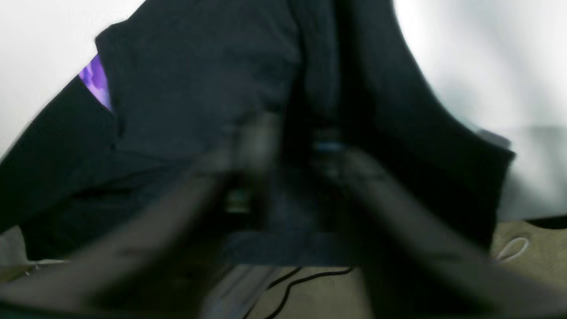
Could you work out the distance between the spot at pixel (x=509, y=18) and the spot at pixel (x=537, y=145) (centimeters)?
Looks like 5.5 centimeters.
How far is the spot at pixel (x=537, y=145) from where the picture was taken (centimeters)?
The spot at pixel (x=537, y=145) sits about 11.6 centimeters away.
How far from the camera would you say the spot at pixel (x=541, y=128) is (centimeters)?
Roughly 11.4 centimeters.
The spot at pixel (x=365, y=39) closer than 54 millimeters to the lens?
No
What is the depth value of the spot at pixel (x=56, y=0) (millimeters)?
About 259 millimeters.
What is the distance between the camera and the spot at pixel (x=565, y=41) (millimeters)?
Its depth is about 101 millimeters.
